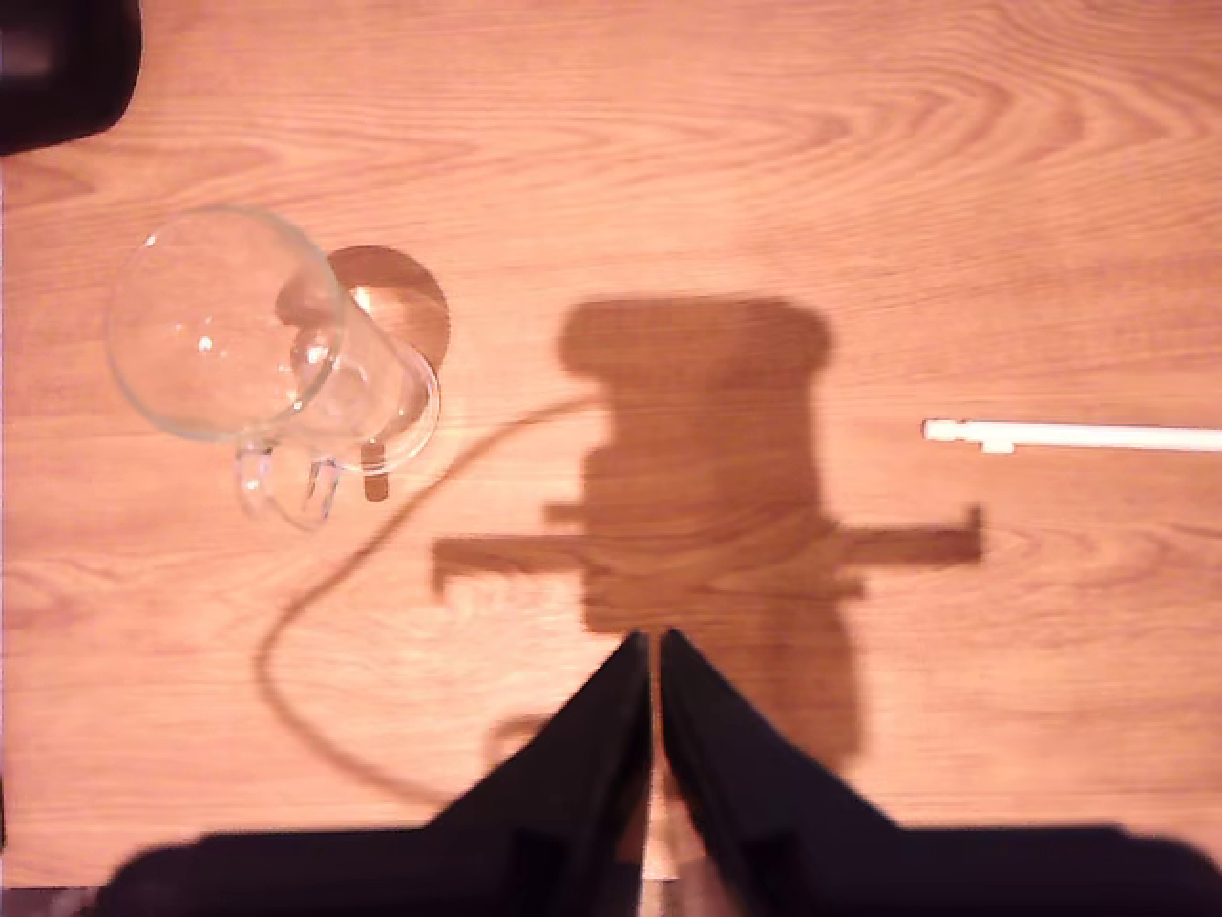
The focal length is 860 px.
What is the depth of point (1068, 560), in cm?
31.8
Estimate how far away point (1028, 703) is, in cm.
31.3
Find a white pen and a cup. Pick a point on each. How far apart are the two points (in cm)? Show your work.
White pen: pixel (990, 434), depth ≈ 32.1 cm
Cup: pixel (239, 344), depth ≈ 29.7 cm
Offset in the image plane ≈ 26.8 cm
Depth offset = 32.1 - 29.7 = 2.4 cm
Total distance = sqrt(offset in the image plane^2 + depth offset^2) = sqrt(26.8^2 + 2.4^2) = 26.9 cm
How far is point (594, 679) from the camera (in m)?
0.113
